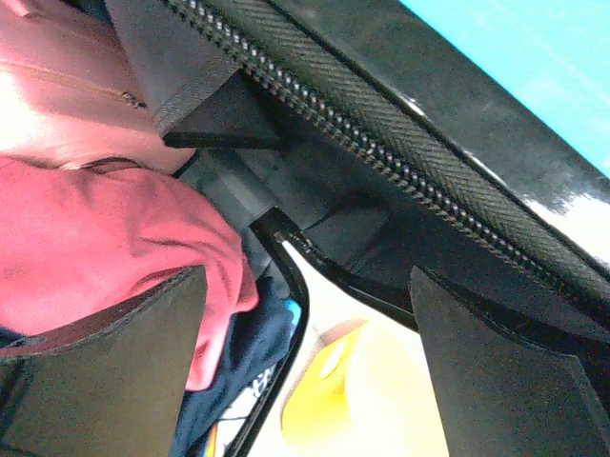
Judging by eye, the spot at column 71, row 98 is 26.6 cm from the camera.
Judging by eye, the spot at column 22, row 108 is 22.8 cm from the camera.
Judging by eye, the spot at column 26, row 230 is 21.6 cm from the camera.
Judging by eye, the spot at column 49, row 209 is 22.8 cm from the camera.
Judging by eye, the spot at column 125, row 310 is 9.8 cm from the camera.
Judging by eye, the spot at column 534, row 433 is 7.0 cm from the camera.
Judging by eye, the spot at column 516, row 347 is 7.3 cm from the camera.
